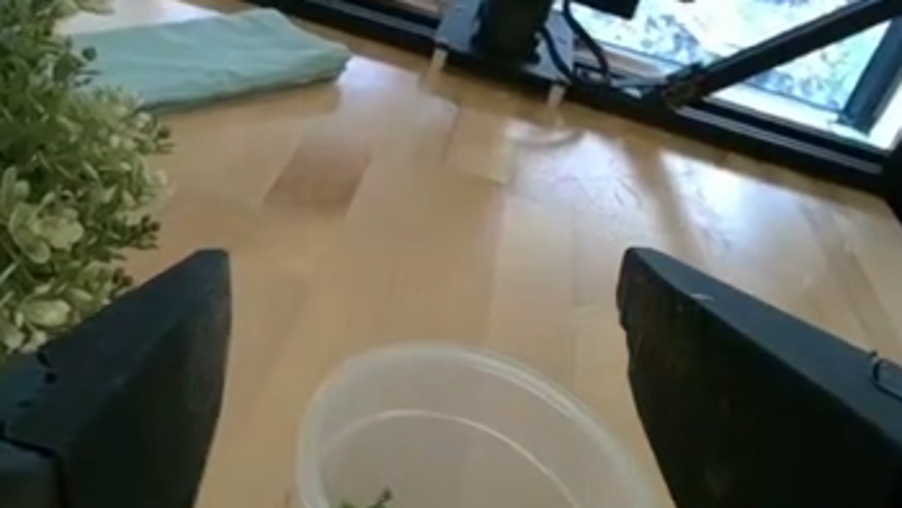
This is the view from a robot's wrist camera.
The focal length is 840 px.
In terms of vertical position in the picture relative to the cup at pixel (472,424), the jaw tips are further up.
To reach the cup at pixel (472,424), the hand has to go right.
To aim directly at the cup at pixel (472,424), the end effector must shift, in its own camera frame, down.
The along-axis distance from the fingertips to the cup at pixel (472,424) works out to 14 cm.
